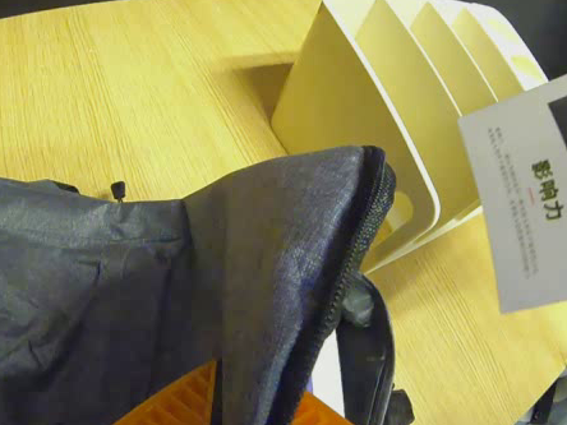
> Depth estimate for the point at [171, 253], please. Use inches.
Close to 11.9 in.
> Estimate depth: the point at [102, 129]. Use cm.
Its depth is about 39.2 cm.
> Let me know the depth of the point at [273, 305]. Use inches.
About 4.4 in.
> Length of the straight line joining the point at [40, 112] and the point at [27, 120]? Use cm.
1.8 cm
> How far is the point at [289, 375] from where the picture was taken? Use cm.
10.1 cm, roughly.
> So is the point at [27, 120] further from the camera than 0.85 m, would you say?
No
